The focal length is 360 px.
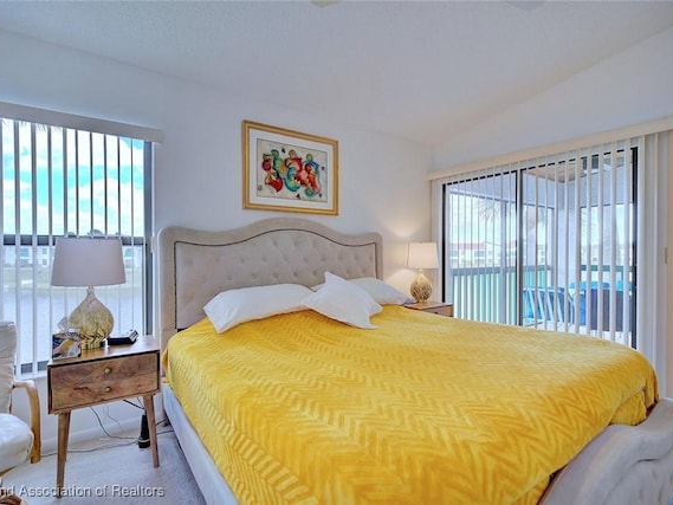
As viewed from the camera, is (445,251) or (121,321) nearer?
(121,321)

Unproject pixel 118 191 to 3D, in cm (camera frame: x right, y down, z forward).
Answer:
(-146, -41, 235)

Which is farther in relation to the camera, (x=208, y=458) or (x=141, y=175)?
(x=141, y=175)

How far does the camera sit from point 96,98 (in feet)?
7.36

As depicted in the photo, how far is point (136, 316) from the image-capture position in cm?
243

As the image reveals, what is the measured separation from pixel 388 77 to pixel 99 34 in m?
1.94

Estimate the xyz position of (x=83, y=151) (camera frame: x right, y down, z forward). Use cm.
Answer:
(-161, -64, 222)

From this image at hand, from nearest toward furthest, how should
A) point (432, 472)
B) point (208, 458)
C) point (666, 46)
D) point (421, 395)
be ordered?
point (432, 472), point (421, 395), point (208, 458), point (666, 46)

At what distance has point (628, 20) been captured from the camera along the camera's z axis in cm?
249

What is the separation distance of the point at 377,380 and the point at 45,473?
1.91m

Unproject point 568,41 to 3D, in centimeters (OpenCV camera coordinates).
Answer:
(168, -153, 263)

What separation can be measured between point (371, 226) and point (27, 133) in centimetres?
273

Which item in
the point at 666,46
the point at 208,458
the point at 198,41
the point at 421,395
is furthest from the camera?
the point at 666,46

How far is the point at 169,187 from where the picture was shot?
2.50 m

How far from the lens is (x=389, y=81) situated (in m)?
2.84

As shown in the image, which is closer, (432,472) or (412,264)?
(432,472)

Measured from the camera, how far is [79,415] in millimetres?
2192

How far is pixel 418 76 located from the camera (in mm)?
2816

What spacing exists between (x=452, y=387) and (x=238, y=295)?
1479 millimetres

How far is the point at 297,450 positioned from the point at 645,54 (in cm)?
363

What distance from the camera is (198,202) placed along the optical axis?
2.62 meters

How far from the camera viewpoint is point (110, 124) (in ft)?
7.36

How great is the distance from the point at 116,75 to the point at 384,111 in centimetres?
214
